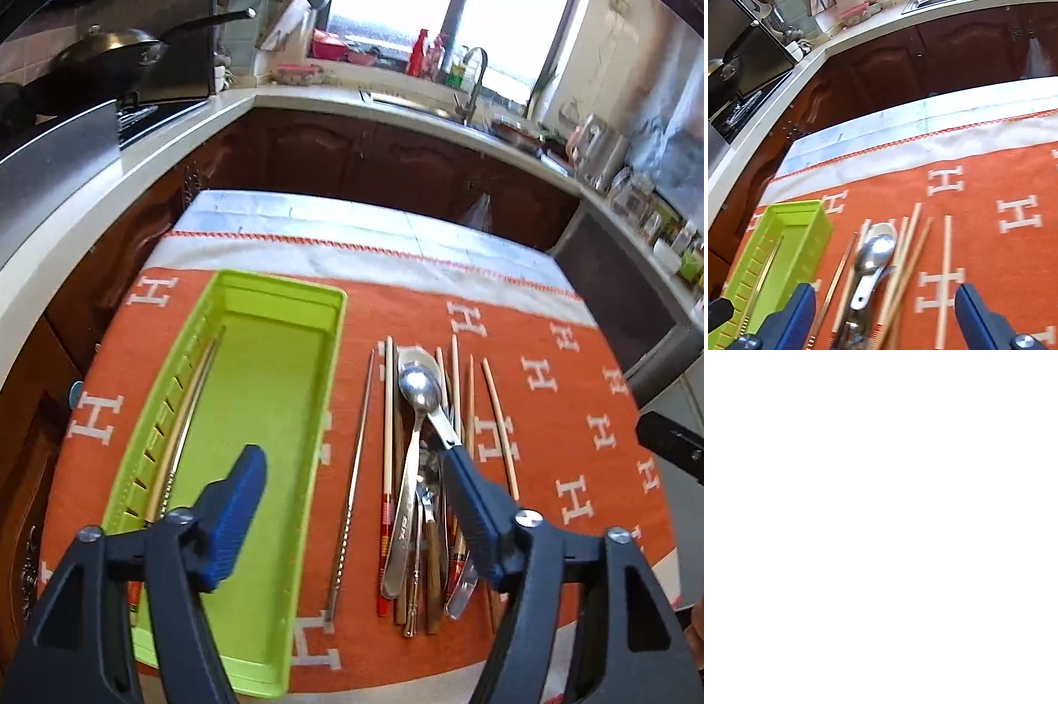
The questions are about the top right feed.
### Point (x=880, y=155): less than 10 inches from camera? Write 1 for yes and 0 for no.
0

### In terms of distance to the camera, which is greater: point (x=835, y=281) or point (x=970, y=31)?
Point (x=970, y=31).

### Please tell me the depth of point (x=960, y=63) as seen from the camera. [inches]
35.5 inches.

### What's the length of the vector from point (x=717, y=149) to point (x=960, y=63)? [inches]
32.6 inches.

### How far away does point (x=717, y=149) sit from the point where this was shot? [inches]
20.9 inches.

